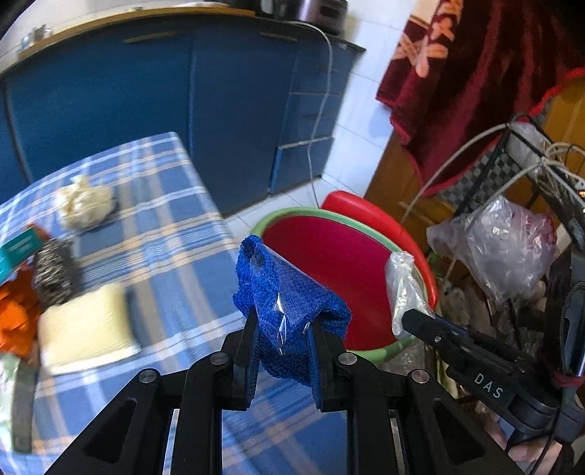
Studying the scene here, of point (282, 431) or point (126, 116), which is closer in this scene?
point (282, 431)

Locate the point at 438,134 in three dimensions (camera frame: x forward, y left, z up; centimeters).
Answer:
(67.7, -52.1, 37.3)

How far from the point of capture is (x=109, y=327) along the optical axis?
0.373 ft

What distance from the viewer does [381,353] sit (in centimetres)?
20.9

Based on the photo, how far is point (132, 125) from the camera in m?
0.439

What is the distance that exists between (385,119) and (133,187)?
1052 mm

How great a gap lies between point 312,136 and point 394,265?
984 mm

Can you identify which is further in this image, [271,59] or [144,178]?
[271,59]

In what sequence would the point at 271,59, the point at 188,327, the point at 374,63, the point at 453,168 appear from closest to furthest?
1. the point at 188,327
2. the point at 271,59
3. the point at 453,168
4. the point at 374,63

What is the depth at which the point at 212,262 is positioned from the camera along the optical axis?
188mm

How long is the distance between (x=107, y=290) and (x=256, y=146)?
797 mm

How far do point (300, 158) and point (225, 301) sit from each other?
1004mm

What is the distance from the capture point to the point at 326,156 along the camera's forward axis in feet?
4.031

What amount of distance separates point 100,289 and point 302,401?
163mm

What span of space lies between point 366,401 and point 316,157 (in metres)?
1.213

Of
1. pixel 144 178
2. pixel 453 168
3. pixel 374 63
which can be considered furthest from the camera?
pixel 374 63

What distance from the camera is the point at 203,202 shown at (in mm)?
233

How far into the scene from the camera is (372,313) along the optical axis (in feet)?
1.304

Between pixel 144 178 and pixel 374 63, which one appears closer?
pixel 144 178

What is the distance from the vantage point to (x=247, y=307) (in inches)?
4.83

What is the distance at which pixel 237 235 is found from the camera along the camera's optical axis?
945 millimetres

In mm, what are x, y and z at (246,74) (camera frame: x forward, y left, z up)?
(583, 133, 492)

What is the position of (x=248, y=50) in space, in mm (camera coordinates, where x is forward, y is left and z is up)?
(524, 121, 545)
